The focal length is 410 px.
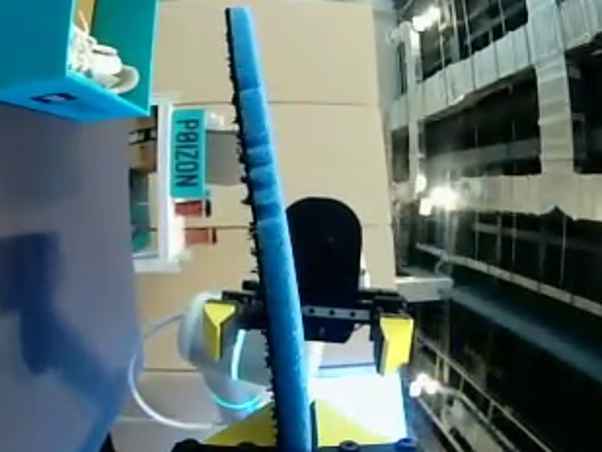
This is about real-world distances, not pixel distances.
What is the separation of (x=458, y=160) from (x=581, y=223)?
2.668 m

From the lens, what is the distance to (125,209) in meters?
0.985

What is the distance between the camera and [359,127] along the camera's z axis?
2.504 m

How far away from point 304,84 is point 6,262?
227.2cm

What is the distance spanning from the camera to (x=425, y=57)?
7.343 meters

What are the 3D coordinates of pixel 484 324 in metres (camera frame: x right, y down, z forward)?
(2.806, 1.487, 5.745)

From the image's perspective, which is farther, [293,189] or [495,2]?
[495,2]

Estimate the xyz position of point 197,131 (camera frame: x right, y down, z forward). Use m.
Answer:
(-0.465, -0.428, 1.788)

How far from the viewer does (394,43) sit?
768.2cm

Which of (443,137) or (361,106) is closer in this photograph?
(361,106)

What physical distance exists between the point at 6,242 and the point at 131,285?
1.924 feet

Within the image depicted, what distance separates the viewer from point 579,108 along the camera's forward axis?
4101 mm

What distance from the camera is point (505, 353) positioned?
526.5cm

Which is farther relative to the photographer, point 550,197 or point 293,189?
point 550,197

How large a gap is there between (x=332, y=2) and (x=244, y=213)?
1545 mm

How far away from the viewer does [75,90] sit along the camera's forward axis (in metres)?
0.433

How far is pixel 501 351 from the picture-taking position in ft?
17.502
